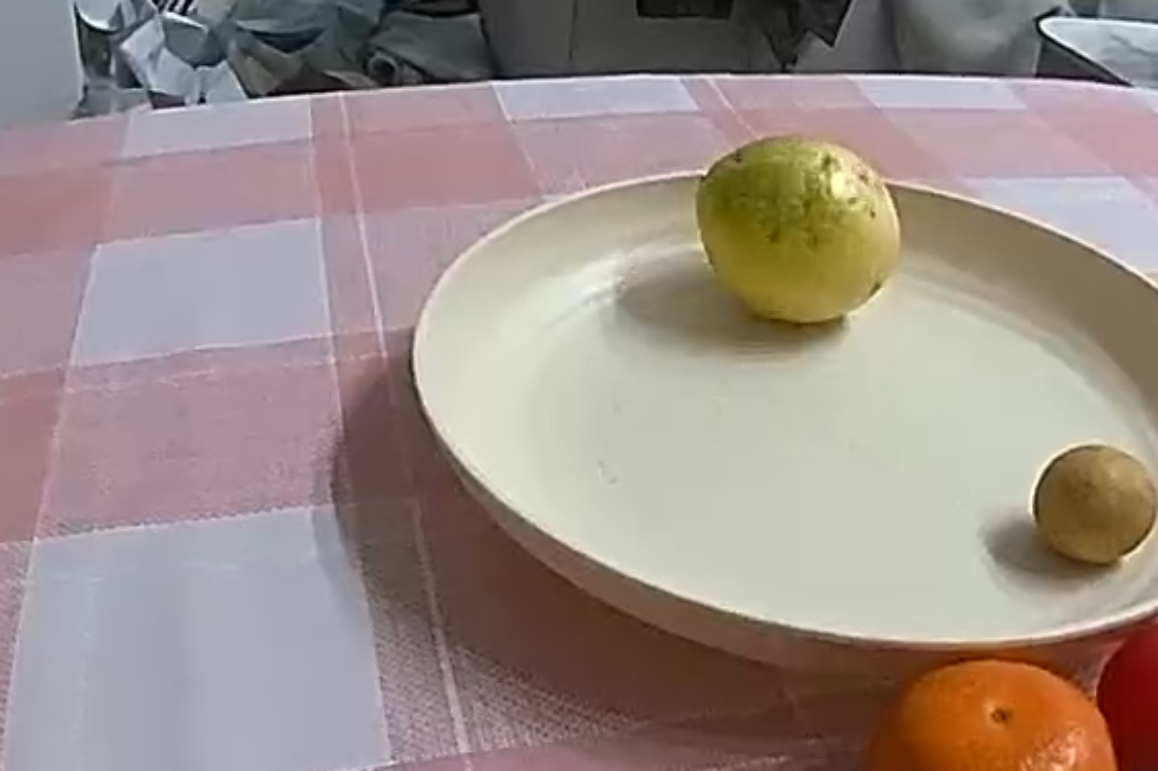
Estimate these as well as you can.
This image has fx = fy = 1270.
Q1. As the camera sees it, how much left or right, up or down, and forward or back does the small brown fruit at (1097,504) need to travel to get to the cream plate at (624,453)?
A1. left: 10.0 cm, up: 1.2 cm and forward: 3.5 cm

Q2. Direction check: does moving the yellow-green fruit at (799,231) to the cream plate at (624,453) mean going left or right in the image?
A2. left

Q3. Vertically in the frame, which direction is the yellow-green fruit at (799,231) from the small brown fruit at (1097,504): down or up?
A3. up

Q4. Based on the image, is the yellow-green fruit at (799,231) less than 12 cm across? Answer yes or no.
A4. yes

